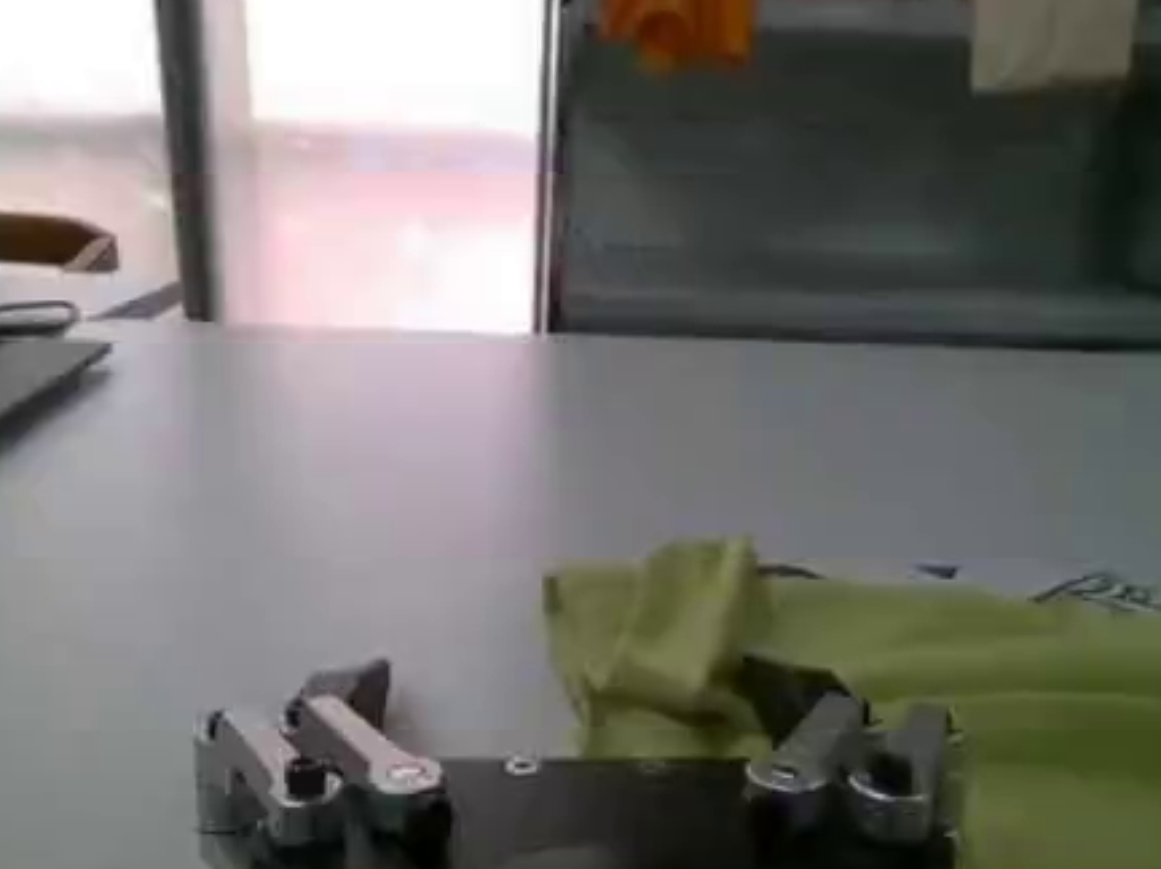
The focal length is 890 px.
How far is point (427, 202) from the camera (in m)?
1.707
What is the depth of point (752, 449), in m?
0.423
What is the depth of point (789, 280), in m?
1.287
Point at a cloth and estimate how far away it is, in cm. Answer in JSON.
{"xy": [1055, 4], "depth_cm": 105.8}
